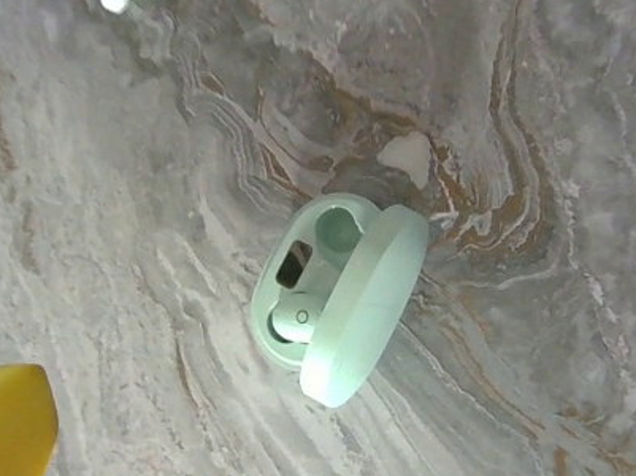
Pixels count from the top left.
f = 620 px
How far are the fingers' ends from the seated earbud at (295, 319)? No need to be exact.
10 centimetres

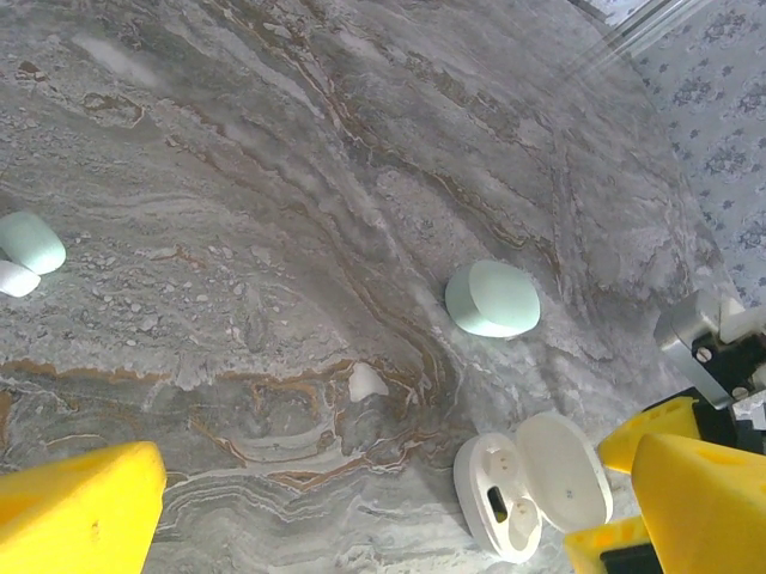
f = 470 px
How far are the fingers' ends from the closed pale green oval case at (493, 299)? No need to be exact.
17 centimetres

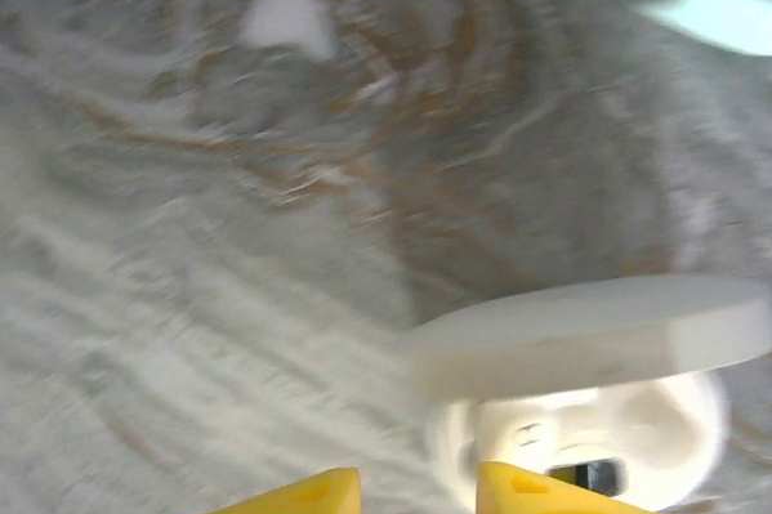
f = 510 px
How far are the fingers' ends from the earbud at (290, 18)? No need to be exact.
11 centimetres

